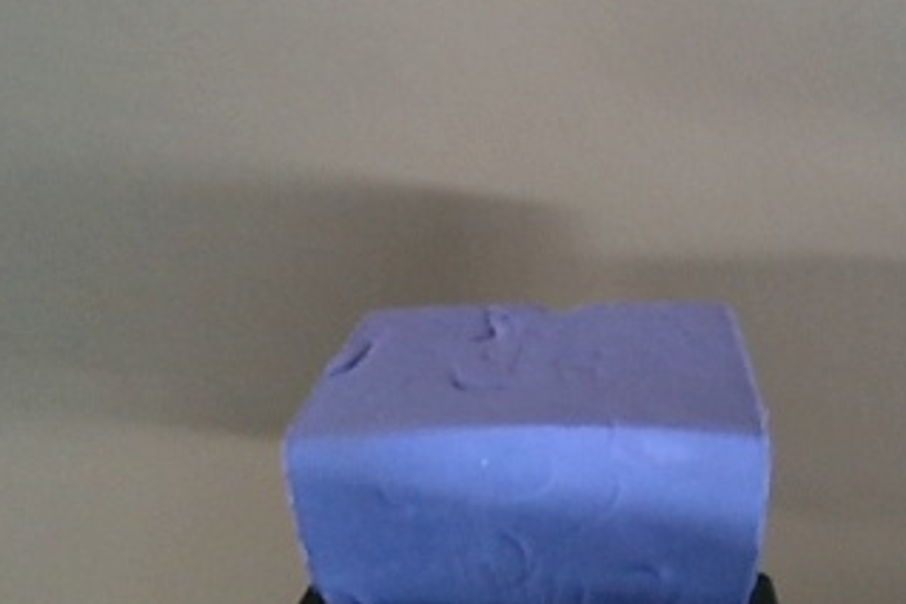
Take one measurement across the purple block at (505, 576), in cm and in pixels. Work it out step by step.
Actual span ≈ 5.4 cm
Opposite edges: (313, 579), (752, 574)
Span in the image = √((752 - 313)² + (579 - 574)²) = 439 px
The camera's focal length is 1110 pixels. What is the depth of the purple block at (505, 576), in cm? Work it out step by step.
Distance from the camera = focal length · actual span / span in the image = 1110 · 5.4 / 439 = 13.7 cm
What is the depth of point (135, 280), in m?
0.245
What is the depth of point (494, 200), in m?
0.240
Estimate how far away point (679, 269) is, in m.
0.247
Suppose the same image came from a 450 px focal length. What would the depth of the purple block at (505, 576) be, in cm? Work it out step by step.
Distance from the camera = focal length · actual span / span in the image = 450 · 5.4 / 439 = 5.5 cm
